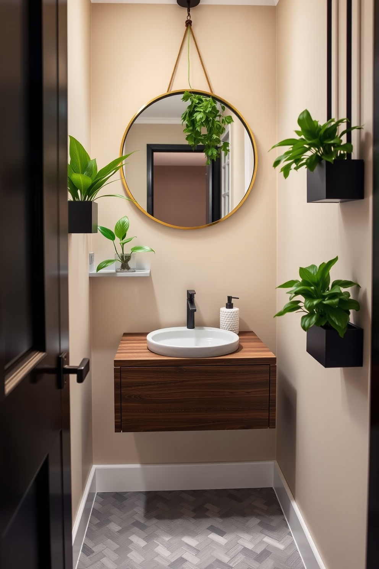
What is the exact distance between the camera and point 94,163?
1673 millimetres

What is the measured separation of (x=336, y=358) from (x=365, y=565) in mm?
551

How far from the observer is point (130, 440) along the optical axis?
7.84 feet

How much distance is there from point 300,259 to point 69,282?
0.94 metres

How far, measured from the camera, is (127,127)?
228 centimetres

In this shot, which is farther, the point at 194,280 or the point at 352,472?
the point at 194,280

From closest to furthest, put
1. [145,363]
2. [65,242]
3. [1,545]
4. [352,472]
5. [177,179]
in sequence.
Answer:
[1,545]
[65,242]
[352,472]
[145,363]
[177,179]

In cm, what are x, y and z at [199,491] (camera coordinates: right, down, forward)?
(5, 105, 237)

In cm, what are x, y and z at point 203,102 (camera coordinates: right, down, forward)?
(7, -89, 226)

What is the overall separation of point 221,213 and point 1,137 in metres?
1.71

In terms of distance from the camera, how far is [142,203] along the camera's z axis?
2301mm

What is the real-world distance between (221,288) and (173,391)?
25.7 inches

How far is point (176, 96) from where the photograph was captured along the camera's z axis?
2281 mm

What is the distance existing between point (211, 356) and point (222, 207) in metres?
0.78

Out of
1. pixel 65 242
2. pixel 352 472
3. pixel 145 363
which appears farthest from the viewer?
pixel 145 363

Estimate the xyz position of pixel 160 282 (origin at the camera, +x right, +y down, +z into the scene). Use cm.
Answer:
(-15, -1, 235)

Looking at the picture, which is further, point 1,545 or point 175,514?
point 175,514

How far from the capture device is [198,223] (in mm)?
2320

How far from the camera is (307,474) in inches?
72.2

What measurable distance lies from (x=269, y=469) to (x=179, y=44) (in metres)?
2.18

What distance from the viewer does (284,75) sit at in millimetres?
2162

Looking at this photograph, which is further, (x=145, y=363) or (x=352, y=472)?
(x=145, y=363)

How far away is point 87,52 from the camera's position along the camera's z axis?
2182 millimetres
